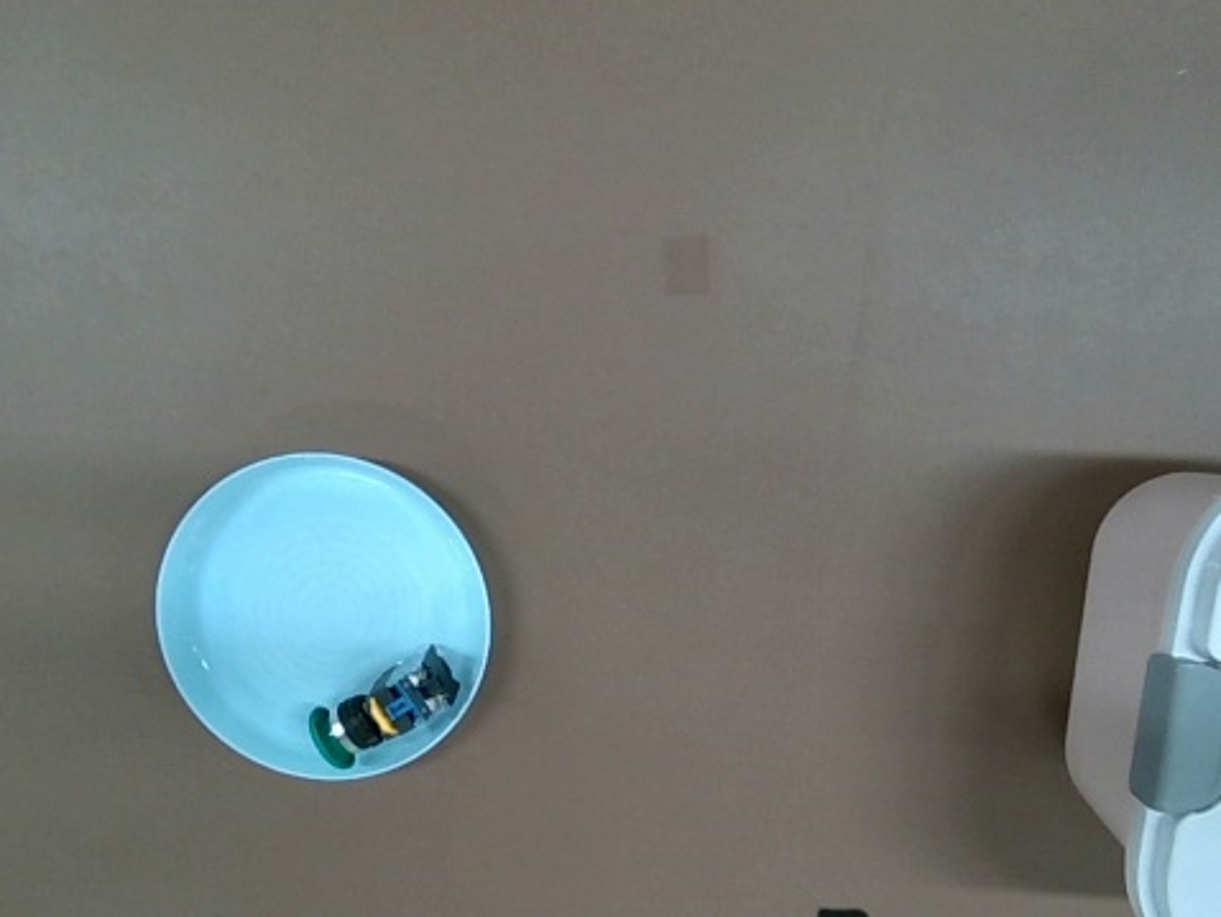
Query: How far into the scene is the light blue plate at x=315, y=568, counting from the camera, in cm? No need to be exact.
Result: 55 centimetres
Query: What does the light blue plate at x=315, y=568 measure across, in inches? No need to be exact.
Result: 7 inches
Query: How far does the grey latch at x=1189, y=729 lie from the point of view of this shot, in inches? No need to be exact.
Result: 15 inches
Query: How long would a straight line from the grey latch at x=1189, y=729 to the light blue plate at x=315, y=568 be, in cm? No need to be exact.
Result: 43 centimetres
